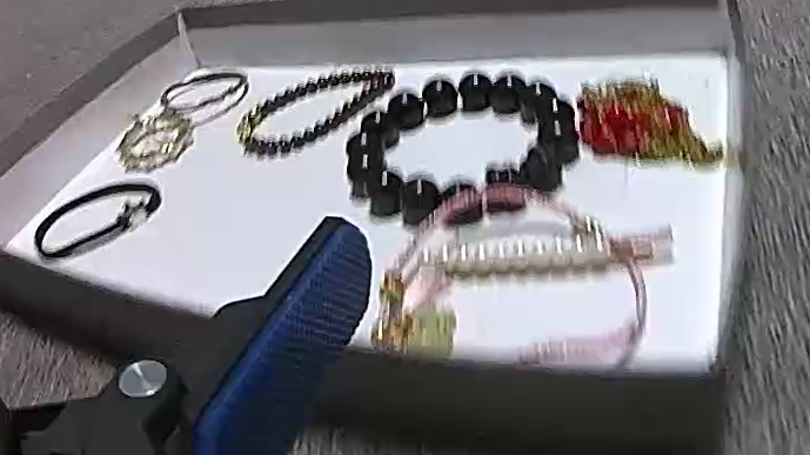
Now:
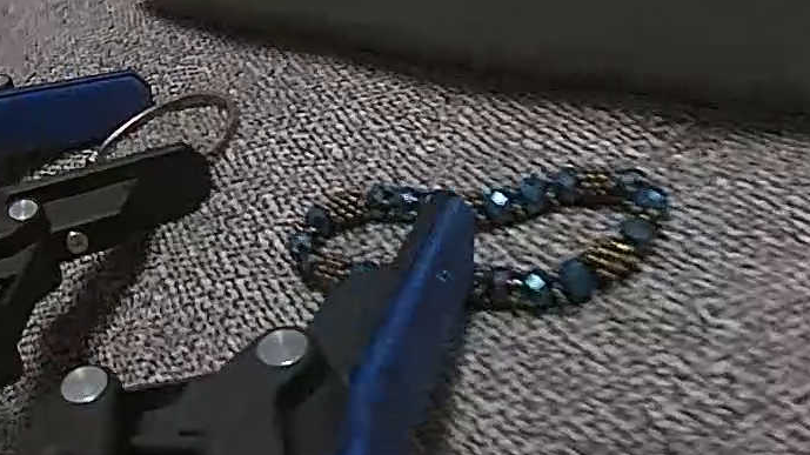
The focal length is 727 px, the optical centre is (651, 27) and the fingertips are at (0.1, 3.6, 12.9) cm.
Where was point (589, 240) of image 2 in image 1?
out of view
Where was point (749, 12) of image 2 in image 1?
[404, 382]
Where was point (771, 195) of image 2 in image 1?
out of view
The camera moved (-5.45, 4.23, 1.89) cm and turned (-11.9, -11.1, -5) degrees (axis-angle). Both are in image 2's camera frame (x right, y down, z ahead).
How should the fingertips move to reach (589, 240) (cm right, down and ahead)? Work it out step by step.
In image 1: out of view, so can't triangulate
Depth by eye ≈ 13.0 cm
Right of the camera = (x - centre x) · depth / focal length = (589 - 651) · 13.0 / 727 = -1.1 cm
Down from the camera = (y - centre y) · depth / focal length = (240 - 27) · 13.0 / 727 = 3.8 cm
From the fingertips = (right, down, depth) - fingertips = (-1.1, 3.8, 13.0) - (0.1, 3.6, 12.9) = (-1.2, 0.2, 0.1) cm
Between the fingers? yes
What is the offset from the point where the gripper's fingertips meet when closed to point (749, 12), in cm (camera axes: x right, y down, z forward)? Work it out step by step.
In image 1: (404, 382)
Lens distortion: too large to triangulate
Depth by eye ≈ 13.6 cm
Right of the camera = (x - centre x) · depth / focal length = (749 - 651) · 13.6 / 727 = 1.8 cm
Down from the camera = (y - centre y) · depth / focal length = (12 - 27) · 13.6 / 727 = -0.3 cm
From the fingertips = (right, down, depth) - fingertips = (1.8, -0.3, 13.6) - (0.1, 3.6, 12.9) = (1.7, -3.9, 0.7) cm
Between the fingers? no
